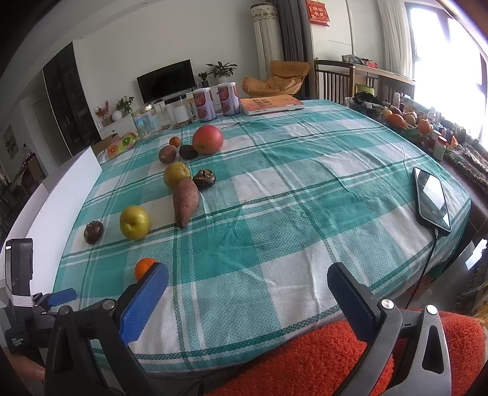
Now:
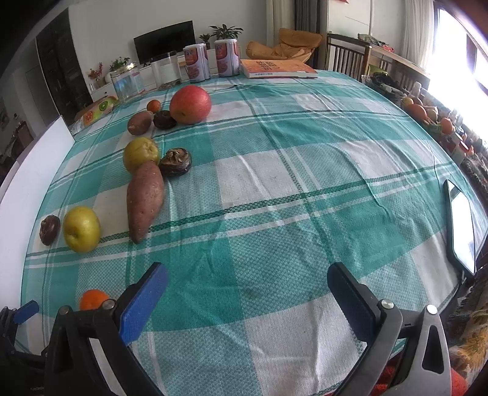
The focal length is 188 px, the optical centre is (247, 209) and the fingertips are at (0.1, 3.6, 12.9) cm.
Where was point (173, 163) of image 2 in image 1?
[203, 178]
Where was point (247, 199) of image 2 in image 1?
[256, 197]
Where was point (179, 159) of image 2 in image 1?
[207, 175]
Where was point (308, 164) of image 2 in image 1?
[295, 173]
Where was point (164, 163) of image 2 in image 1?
[197, 178]
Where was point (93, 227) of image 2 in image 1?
[147, 219]
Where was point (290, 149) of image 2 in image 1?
[282, 165]
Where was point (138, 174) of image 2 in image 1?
[180, 184]
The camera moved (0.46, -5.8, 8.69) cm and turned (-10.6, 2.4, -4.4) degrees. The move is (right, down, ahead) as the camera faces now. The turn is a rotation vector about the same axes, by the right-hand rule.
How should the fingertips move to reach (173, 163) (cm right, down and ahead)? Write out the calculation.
Match in image 1: (203, 178)
Lens distortion: too large to triangulate
Depth by eye ≈ 18.8 cm
Right of the camera ≈ -8.0 cm
Down from the camera ≈ -5.0 cm
Offset = (right, down, depth) − fingertips = (-8.0, -5.0, 18.8) − (0.1, 3.6, 12.9) = (-8.1, -8.6, 5.9) cm
Between the fingers? no
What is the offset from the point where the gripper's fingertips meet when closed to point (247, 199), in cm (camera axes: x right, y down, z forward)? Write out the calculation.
Match in image 1: (256, 197)
Lens distortion: small
Without the rotation = (256, 197) rotated by (10.6, -2.4, 4.4) degrees = (251, 162)
Disparity in y = 162 − 199 = -37 px
Pixels from centre = 162 − 209 = -47 px
Depth = (focal length × move down − pixels from centre × move ahead) / disparity = (188 × (-5.8) − (-47) × 8.69) / (-37) = (-1090.4 − (-408.43)) / (-37) = -681.97 / (-37) = 18.4 cm
Right of the camera = (x − centre x) × depth / focal length = (247 − 247) × 18.4 / 188 = 0.0 cm
Down from the camera = (y − centre y) × depth / focal length = (199 − 209) × 18.4 / 188 = -1.0 cm
Offset = (right, down, depth) − fingertips = (0.0, -1.0, 18.4) − (0.1, 3.6, 12.9) = (-0.1, -4.6, 5.5) cm
Between the fingers? no
